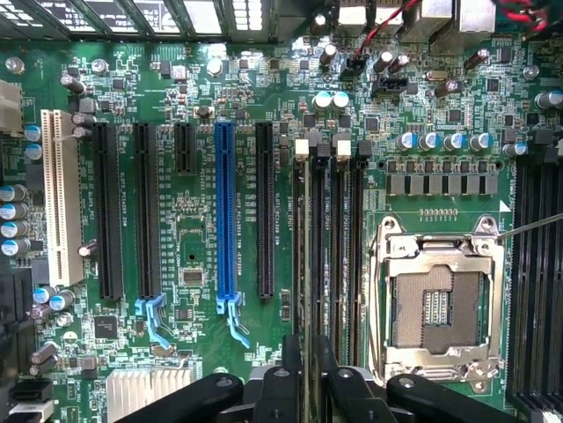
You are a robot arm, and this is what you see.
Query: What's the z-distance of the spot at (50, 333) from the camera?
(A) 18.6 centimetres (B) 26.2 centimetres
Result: A
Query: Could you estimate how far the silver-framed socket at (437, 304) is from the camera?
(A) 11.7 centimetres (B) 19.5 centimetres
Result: B
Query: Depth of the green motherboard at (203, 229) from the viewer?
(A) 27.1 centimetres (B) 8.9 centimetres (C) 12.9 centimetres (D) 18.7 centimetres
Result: D
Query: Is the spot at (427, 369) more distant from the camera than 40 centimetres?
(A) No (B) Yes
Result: A
